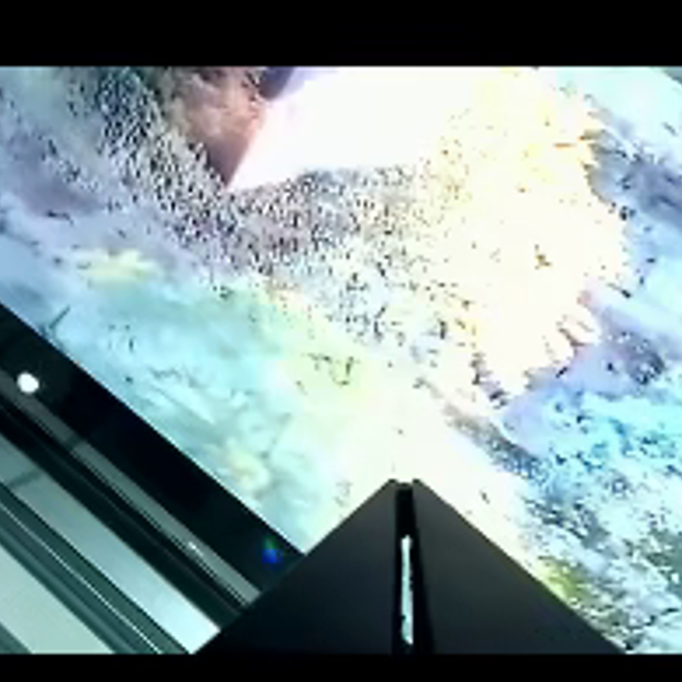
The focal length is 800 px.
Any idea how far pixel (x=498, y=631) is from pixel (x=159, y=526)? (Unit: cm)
33.6
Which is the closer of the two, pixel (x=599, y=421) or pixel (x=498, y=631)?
pixel (x=498, y=631)
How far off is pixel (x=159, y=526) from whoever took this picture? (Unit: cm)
41.1
